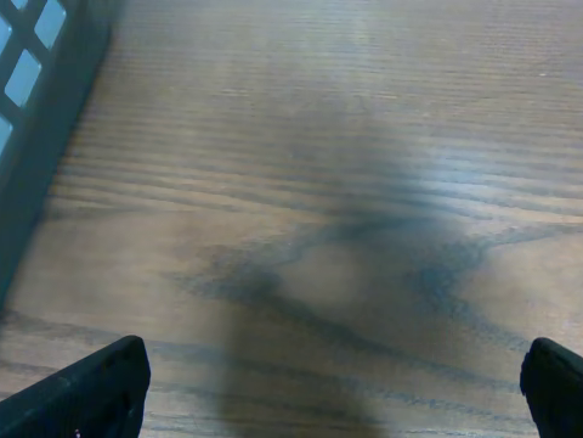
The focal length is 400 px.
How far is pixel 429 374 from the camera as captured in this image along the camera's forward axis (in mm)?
168

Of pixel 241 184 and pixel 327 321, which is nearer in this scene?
pixel 327 321

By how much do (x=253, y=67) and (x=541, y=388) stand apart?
224mm

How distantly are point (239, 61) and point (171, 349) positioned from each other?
0.170 metres

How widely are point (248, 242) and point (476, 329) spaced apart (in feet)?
0.381

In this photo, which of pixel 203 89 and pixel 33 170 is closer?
pixel 33 170

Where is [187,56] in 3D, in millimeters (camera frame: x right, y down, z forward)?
(-64, -102, 254)

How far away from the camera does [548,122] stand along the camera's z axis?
208 mm

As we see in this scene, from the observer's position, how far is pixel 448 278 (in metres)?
0.182

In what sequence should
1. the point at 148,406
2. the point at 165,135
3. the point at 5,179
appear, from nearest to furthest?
the point at 148,406, the point at 5,179, the point at 165,135

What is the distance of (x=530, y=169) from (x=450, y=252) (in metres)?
0.066

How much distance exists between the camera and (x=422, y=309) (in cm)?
17.8

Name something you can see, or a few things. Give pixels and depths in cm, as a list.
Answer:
- basket (1,158): 19.4 cm

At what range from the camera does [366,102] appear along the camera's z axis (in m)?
0.226

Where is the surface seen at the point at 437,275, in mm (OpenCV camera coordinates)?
(70, 27, 183)

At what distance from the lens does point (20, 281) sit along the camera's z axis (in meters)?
0.207

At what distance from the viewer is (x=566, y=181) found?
7.61 inches

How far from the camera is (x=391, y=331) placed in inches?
6.94
